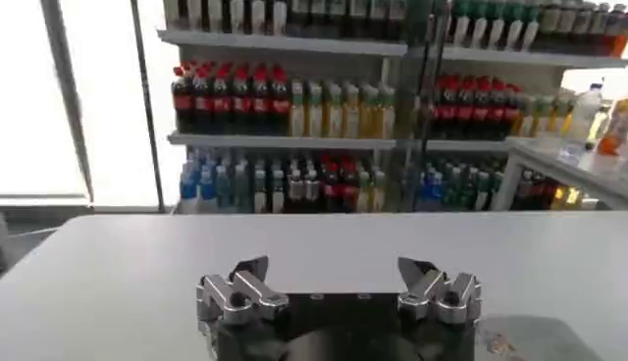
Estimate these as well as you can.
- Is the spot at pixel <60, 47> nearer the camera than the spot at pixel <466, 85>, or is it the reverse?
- the spot at pixel <466, 85>
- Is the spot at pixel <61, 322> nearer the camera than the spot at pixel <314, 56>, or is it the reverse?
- the spot at pixel <61, 322>
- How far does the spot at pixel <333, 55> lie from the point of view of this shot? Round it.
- 1.5 m
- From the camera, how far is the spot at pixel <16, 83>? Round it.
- 1.7 m
